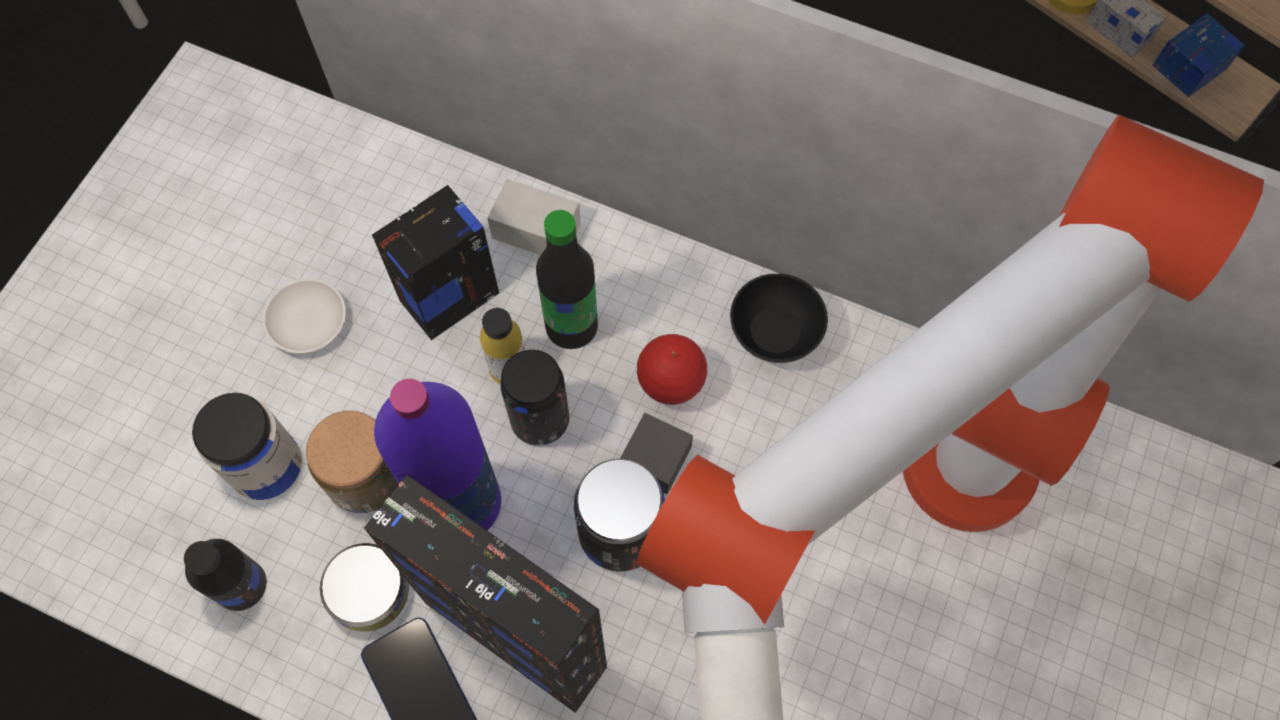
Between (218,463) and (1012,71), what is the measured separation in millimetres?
1747

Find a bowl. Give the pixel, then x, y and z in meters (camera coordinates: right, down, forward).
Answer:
(304, 316), at (-0.380, -0.049, 1.325)

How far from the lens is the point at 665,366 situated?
4.042 feet

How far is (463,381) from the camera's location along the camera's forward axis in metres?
1.299

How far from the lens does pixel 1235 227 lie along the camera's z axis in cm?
85.5

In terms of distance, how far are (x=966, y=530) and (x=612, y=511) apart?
386 millimetres

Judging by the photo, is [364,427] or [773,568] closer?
[773,568]

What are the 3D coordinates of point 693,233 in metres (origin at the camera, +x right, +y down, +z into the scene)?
(0.083, -0.195, 1.806)

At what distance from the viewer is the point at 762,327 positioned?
52.04 inches

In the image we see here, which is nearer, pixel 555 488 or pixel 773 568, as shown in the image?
pixel 773 568

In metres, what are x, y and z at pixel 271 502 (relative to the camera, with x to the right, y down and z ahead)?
(-0.392, 0.151, 1.243)

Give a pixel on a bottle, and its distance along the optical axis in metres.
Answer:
(224,574), 1.114 metres

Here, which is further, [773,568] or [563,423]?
[563,423]

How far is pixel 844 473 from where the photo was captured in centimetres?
91.9

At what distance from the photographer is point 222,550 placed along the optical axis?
111.8 cm

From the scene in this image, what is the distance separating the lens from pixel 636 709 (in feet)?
3.812

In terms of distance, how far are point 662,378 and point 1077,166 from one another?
52.4 centimetres

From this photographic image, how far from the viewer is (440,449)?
1.002 metres

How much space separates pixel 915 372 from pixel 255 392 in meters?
0.745
